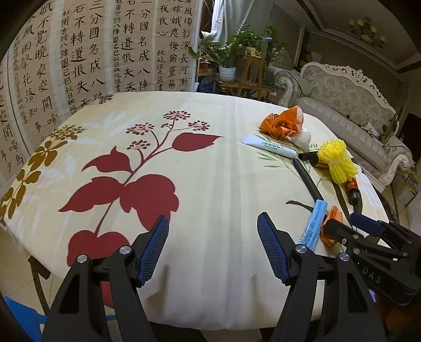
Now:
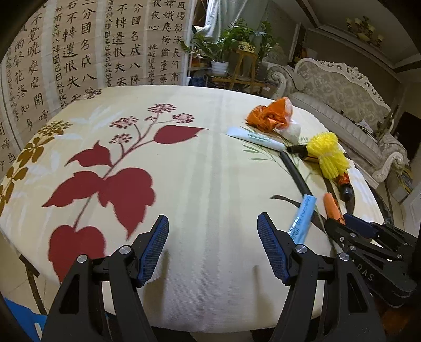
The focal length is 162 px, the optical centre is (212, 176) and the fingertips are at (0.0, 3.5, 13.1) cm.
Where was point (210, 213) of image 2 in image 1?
[232, 218]
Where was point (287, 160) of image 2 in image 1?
[299, 167]
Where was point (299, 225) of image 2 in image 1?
[312, 228]
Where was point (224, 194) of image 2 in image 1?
[243, 200]
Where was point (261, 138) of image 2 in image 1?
[274, 145]
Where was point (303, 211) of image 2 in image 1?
[316, 215]
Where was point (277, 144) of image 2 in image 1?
[290, 151]
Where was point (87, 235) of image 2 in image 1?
[110, 240]
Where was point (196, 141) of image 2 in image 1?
[214, 149]
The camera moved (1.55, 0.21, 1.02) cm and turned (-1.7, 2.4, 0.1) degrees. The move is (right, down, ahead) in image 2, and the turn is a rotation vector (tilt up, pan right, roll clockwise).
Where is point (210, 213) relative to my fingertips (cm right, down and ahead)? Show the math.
In image 1: (232, 218)
Lens distortion: small
Without the rotation = (232, 218) rotated by (1.7, -2.4, -0.1) degrees = (225, 213)
Parallax in x = 225 - 210 = 15 px
Pixels from centre = 225 - 212 = 13 px
Depth = (focal length * move right - pixels from centre * move ahead) / parallax = (162 * 1.55 - 13 * 1.02) / 15 = (251.1 - 13.26) / 15 = 237.84 / 15 = 15.9 cm
Right of the camera = (x - centre x) * depth / focal length = (210 - 212) * 15.9 / 162 = -0.2 cm
Down from the camera = (y - centre y) * depth / focal length = (213 - 176) * 15.9 / 162 = 3.6 cm
Offset = (right, down, depth) - fingertips = (-0.2, 3.6, 15.9) - (0.0, 3.5, 13.1) = (-0.2, 0.1, 2.8) cm
Between the fingers? no
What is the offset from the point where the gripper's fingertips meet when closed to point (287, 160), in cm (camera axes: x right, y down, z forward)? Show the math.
In image 1: (299, 167)
Lens distortion: too large to triangulate
Estimated depth: about 22.1 cm
Right of the camera: about 11.0 cm
Down from the camera: about -2.4 cm
Offset = (right, down, depth) - fingertips = (11.0, -2.4, 22.1) - (0.0, 3.5, 13.1) = (11.0, -5.9, 9.0) cm
Between the fingers? no
